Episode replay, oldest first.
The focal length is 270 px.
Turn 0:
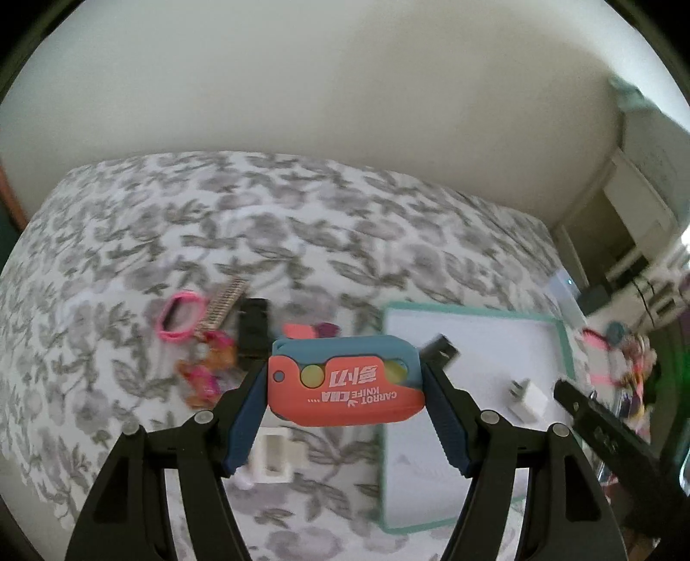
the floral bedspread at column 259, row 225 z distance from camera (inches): 13.1
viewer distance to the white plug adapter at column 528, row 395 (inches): 9.3
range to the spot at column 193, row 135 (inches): 15.9
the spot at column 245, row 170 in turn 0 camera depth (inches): 15.4
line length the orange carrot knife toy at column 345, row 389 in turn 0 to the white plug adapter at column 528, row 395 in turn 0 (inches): 10.3
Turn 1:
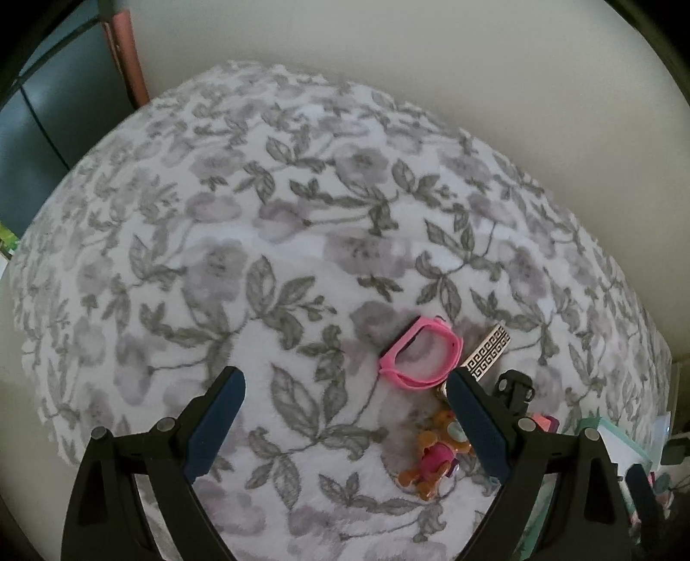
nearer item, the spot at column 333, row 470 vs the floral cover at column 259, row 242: spot at column 333, row 470
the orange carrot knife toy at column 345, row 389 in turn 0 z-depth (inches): 4.3
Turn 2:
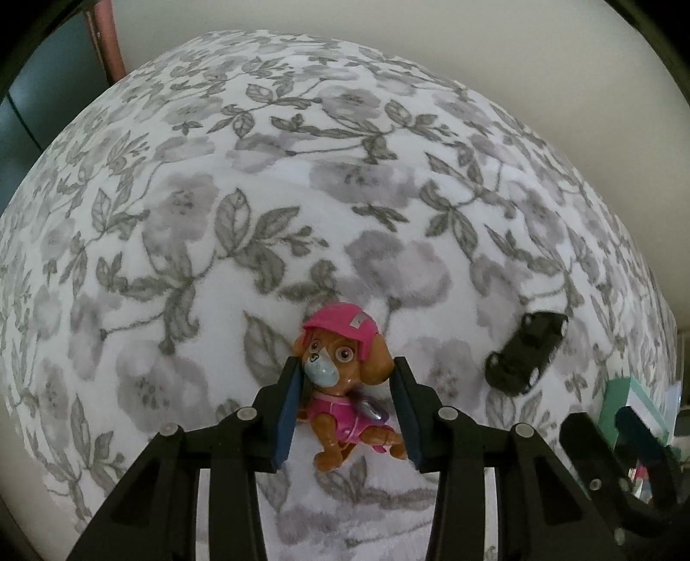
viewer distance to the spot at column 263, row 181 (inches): 6.5
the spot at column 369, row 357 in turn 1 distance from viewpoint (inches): 7.7
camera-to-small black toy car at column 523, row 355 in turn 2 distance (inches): 5.1
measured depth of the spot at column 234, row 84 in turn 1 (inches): 13.5
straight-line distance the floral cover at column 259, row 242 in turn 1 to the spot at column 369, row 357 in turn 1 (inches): 5.3
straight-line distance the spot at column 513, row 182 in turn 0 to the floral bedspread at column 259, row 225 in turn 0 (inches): 20.2
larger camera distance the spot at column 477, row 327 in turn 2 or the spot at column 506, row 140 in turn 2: spot at column 506, row 140 in turn 2
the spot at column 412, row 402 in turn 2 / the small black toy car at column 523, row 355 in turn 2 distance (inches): 3.7
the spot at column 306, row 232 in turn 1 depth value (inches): 8.9
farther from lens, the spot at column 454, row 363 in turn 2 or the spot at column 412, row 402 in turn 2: spot at column 454, row 363 in turn 2
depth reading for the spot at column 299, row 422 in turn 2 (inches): 5.0
